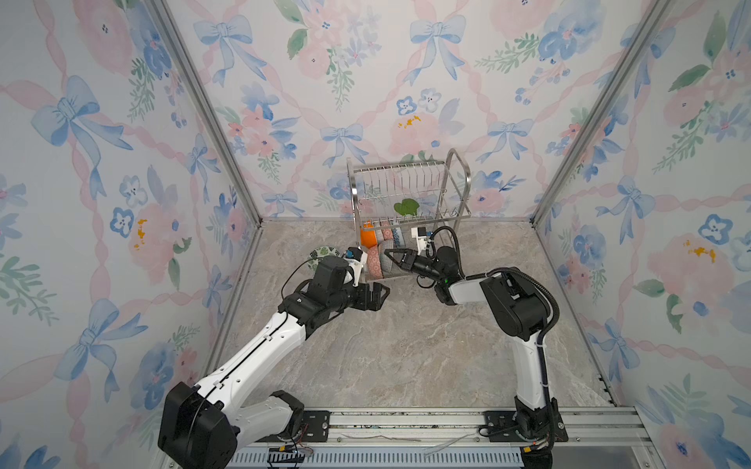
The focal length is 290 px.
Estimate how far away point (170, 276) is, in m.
0.745
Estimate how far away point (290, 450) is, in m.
0.722
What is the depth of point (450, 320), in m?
0.948
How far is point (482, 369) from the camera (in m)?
0.852
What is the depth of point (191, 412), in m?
0.449
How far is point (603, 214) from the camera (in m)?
0.904
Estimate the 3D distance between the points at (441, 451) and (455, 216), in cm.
62.7
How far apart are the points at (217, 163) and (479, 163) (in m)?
0.916
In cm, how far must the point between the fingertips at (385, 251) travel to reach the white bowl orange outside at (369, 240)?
10.5
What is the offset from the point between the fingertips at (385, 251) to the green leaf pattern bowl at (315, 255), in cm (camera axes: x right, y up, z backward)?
-25.3, -1.4, -13.3
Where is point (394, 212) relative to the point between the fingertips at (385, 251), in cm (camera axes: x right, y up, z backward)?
2.6, 11.7, 5.2
